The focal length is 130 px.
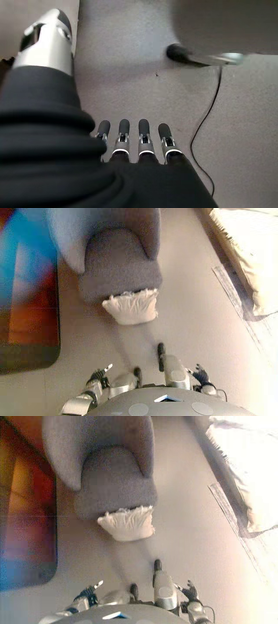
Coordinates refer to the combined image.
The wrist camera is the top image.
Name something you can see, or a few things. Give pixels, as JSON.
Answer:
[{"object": "thin cable", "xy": [199, 127]}]

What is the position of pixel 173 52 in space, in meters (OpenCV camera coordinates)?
(0.171, -0.168, 0.530)

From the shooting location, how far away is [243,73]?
1.736 feet

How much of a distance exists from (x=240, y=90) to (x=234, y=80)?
0.154 feet

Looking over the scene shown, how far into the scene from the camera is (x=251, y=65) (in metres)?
0.523

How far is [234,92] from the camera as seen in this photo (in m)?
0.544

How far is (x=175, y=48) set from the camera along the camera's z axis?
1.729 feet

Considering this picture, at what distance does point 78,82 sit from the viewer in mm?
584

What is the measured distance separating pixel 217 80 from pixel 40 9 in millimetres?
623

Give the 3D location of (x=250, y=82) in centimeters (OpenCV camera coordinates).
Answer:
(46.0, -5.2, 53.3)

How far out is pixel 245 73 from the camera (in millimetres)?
529

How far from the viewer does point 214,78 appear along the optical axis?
1.778 feet

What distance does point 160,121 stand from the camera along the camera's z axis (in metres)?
0.585
